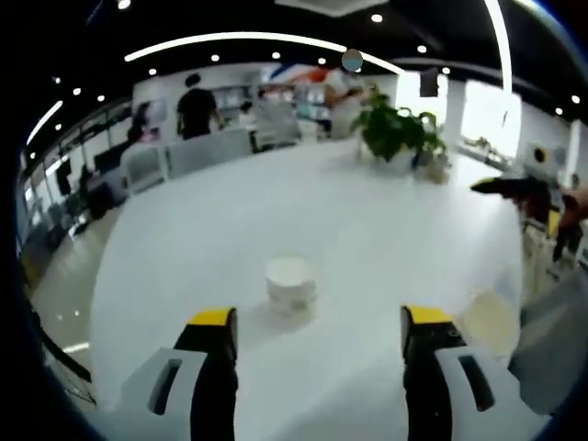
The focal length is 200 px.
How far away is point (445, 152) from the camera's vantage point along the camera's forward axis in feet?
2.051

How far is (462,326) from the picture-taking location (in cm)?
19.9

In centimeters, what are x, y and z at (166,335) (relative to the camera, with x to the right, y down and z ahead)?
(-21.6, 16.0, 18.9)

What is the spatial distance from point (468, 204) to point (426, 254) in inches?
15.34

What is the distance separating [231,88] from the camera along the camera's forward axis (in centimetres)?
347.7

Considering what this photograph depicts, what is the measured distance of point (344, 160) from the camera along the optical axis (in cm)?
86.6

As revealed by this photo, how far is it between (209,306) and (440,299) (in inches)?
14.13

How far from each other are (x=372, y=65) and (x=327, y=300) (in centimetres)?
656.4

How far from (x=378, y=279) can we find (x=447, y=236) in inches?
9.26

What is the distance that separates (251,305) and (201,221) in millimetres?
296

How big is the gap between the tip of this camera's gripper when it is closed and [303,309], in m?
0.099

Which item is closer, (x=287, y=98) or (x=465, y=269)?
(x=465, y=269)

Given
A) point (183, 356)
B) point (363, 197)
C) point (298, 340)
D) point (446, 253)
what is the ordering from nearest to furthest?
point (183, 356), point (298, 340), point (446, 253), point (363, 197)

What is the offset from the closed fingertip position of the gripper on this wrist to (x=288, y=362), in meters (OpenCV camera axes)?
(-0.027, 0.109, 0.063)

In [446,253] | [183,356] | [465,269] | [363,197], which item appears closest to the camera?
[183,356]

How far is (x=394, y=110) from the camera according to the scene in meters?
0.599

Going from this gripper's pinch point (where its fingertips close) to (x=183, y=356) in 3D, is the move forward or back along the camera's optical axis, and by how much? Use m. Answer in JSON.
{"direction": "back", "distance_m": 0.072}

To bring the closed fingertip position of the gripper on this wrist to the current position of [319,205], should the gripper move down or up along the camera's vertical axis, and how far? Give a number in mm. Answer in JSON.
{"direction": "up", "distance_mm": 103}

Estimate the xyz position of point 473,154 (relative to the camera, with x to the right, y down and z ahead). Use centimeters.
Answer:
(241.9, -108.0, 209.3)

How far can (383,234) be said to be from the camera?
0.391 m

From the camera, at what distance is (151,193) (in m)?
0.642

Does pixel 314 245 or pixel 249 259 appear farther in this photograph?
pixel 314 245

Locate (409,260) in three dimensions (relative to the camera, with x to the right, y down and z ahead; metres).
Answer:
(0.174, 0.064, 0.326)

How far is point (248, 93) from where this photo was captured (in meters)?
3.760

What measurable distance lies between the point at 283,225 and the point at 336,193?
0.210 meters

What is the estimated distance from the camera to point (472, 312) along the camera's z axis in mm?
128

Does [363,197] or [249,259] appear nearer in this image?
[249,259]
